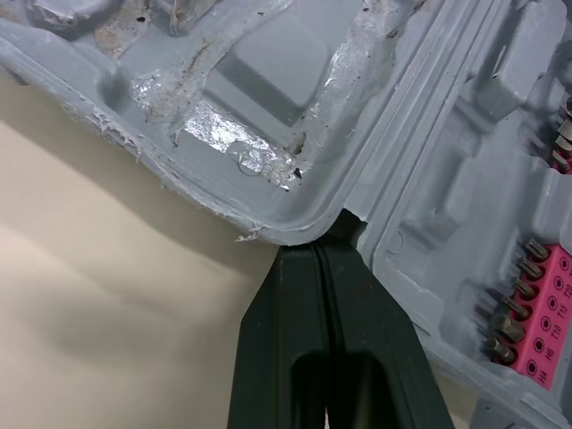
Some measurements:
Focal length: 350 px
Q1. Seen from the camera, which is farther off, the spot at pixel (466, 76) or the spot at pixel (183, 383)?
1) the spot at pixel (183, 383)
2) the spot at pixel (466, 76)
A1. 2) the spot at pixel (466, 76)

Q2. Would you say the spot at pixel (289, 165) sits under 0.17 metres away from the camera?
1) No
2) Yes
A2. 2) Yes

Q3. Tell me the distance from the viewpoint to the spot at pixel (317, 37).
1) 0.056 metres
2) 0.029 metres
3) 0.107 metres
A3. 3) 0.107 metres

